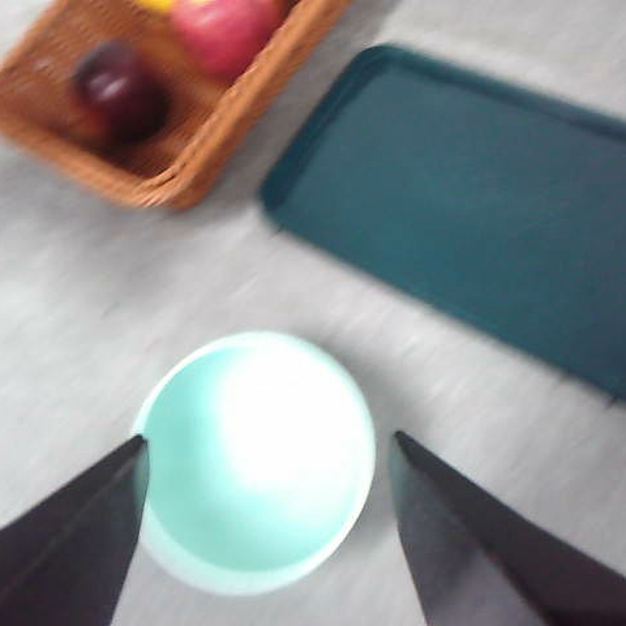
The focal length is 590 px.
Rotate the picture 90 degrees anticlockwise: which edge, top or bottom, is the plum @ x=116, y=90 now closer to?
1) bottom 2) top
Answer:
1) bottom
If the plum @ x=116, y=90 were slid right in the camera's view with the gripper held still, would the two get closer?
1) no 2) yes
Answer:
2) yes
